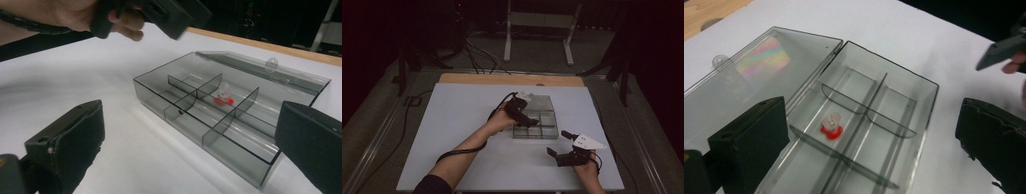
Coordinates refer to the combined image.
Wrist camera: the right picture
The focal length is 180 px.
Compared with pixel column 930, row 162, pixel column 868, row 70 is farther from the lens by 3.8 centimetres.
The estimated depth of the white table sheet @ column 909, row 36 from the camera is 31.1 centimetres.
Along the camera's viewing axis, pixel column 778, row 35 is 26.3 centimetres out.
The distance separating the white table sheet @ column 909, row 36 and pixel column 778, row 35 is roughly 21.9 centimetres.
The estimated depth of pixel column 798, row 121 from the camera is 19.2 centimetres.
